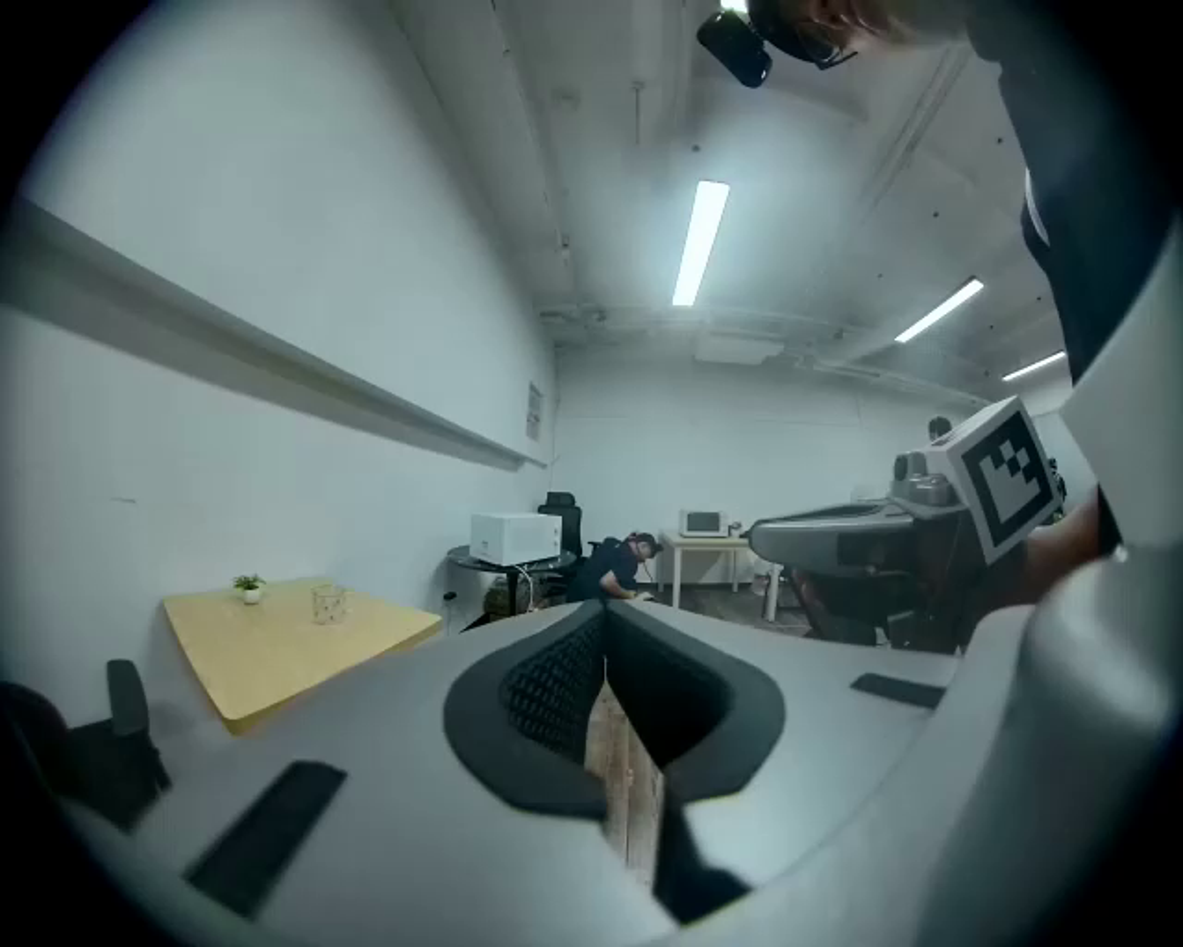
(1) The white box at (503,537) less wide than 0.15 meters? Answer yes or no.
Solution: no
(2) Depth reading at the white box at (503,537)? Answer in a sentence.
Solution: It's about 1.32 meters away.
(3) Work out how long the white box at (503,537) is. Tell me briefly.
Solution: close to 0.51 meters
